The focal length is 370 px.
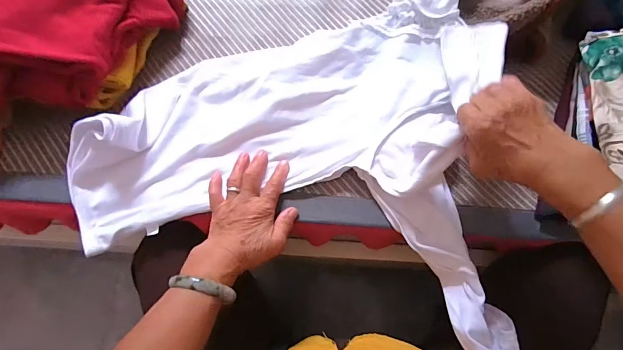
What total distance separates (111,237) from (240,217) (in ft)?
0.550

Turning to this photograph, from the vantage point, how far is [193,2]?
0.622 metres

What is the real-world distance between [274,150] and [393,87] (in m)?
0.194

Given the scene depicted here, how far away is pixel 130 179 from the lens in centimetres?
51.3

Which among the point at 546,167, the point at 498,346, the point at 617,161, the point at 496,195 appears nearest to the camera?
the point at 546,167

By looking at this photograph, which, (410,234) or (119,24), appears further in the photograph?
(119,24)

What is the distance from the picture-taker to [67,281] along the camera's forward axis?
102.3 cm

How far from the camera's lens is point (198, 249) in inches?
17.40

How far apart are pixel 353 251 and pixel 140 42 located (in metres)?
0.443

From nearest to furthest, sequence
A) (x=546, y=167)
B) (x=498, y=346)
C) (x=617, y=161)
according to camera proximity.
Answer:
(x=546, y=167), (x=617, y=161), (x=498, y=346)

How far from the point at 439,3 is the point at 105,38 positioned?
45.7 cm

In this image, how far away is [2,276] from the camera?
90.9cm

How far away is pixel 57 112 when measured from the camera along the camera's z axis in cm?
54.2

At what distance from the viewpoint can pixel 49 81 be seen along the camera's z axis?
499 millimetres

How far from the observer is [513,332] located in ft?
1.384

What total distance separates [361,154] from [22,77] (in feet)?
1.416

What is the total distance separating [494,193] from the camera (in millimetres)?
489

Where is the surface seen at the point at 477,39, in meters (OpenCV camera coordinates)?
(0.224, -0.182, 0.485)

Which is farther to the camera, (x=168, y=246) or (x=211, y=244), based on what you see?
(x=168, y=246)

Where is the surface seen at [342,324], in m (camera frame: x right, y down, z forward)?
(0.083, 0.388, 0.954)

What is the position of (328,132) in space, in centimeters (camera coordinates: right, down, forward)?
(2.6, -5.9, 51.9)

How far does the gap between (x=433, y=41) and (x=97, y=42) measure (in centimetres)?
45.4

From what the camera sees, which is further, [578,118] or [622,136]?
[578,118]
